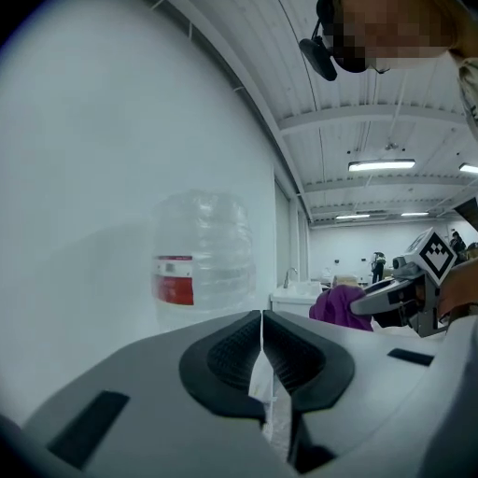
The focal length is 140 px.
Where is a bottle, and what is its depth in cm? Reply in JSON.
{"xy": [203, 262], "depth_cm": 28.8}
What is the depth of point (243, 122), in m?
1.13
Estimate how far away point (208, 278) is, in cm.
29.3
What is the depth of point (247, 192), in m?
1.13
